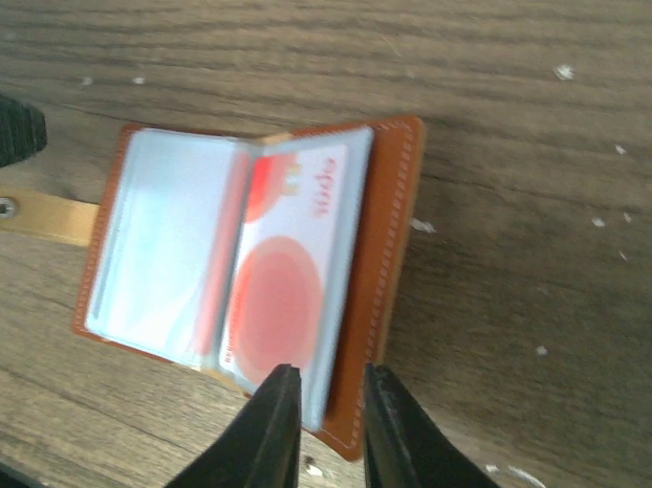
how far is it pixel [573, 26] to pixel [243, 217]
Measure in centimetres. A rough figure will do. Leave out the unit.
15
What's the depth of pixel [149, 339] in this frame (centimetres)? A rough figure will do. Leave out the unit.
17
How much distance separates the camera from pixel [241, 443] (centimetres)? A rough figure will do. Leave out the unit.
6
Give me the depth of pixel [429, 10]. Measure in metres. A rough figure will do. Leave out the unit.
0.17
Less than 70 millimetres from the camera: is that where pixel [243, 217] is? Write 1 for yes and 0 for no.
0
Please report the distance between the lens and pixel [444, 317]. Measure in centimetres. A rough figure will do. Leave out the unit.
15
